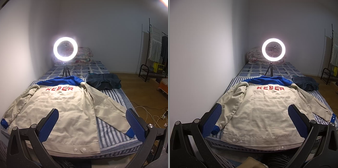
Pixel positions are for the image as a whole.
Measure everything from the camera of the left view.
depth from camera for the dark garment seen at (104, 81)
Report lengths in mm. Roughly 701 mm from the viewpoint.
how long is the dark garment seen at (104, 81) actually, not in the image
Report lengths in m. That's around 0.313 m.
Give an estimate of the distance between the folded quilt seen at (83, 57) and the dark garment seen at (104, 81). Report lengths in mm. The distance is about 852 mm.
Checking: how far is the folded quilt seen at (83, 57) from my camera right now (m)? Around 1.359 m.
